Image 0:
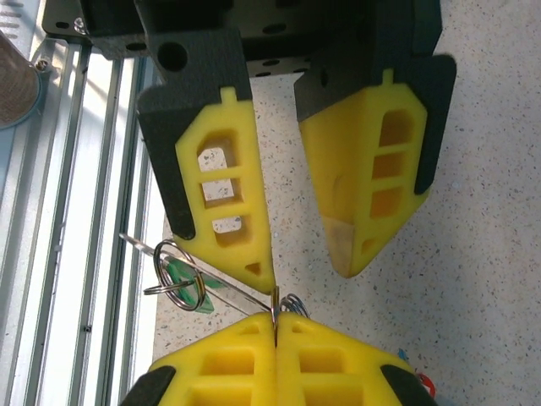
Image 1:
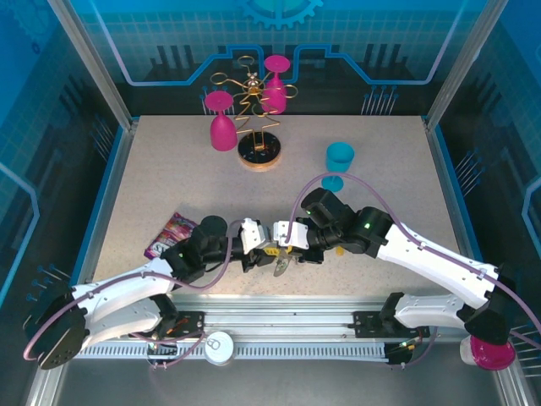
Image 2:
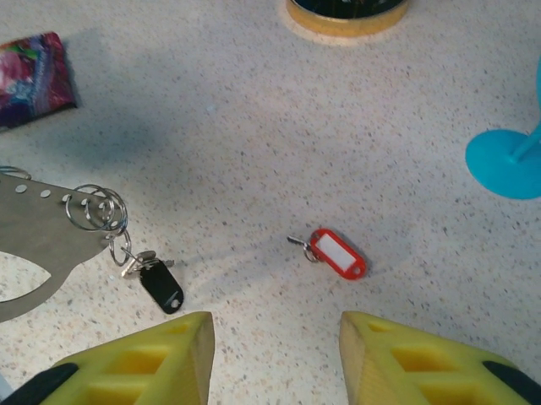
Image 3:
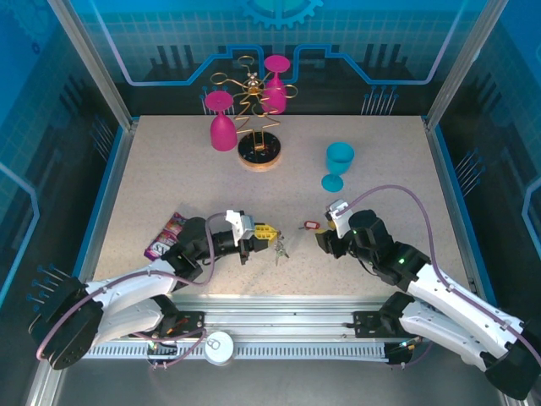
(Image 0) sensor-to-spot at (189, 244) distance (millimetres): 89
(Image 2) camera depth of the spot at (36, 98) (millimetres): 348
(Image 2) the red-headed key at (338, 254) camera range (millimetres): 254
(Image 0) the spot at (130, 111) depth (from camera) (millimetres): 299
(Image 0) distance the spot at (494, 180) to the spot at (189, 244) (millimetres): 363
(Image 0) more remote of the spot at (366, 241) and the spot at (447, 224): spot at (447, 224)
